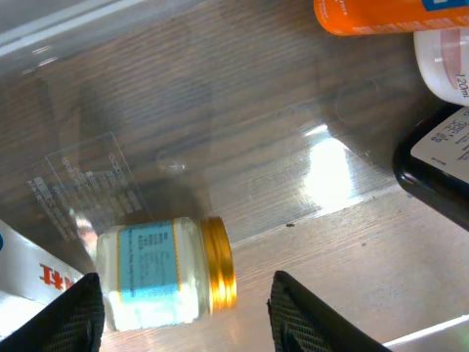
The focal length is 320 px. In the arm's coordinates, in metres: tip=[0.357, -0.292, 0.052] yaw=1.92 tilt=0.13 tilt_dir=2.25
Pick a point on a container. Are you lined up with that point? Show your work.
Container: at (165, 267)
Where the gripper would land: (177, 233)
Gap right in the picture: about -0.005 m
Gap up in the picture: about -0.008 m
Picture right, in the arm's axes = (cos(yaw), sin(yaw)) = (cos(1.92), sin(1.92)) = (-0.342, 0.940)
Picture up, in the arm's axes = (-sin(yaw), cos(yaw)) = (-0.940, -0.342)
Move = gap right * picture right + gap up * picture up = -0.005 * (-0.342, 0.940) + (-0.008) * (-0.940, -0.342) = (0.009, -0.002) m
Target = tip + move = (0.357, -0.292) + (0.009, -0.002) = (0.366, -0.294) m
Length of the move = sqrt(0.009^2 + (-0.002)^2) = 0.009 m
Lined up (within 0.02 m)? 0.009 < 0.02, so yes
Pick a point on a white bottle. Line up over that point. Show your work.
White bottle: at (458, 53)
Where the gripper would land: (177, 233)
Gap right in the picture: about 0.098 m
Gap up in the picture: about 0.067 m
Picture right, in the arm's axes = (cos(yaw), sin(yaw)) = (cos(1.92), sin(1.92)) = (-0.342, 0.940)
Picture up, in the arm's axes = (-sin(yaw), cos(yaw)) = (-0.940, -0.342)
Move = gap right * picture right + gap up * picture up = 0.098 * (-0.342, 0.940) + 0.067 * (-0.940, -0.342) = (-0.096, 0.069) m
Target = tip + move = (0.357, -0.292) + (-0.096, 0.069) = (0.261, -0.223) m
Length of the move = sqrt((-0.096)^2 + 0.069^2) = 0.118 m
Lined up already (within 0.02 m)? 0.118 >= 0.02, so no
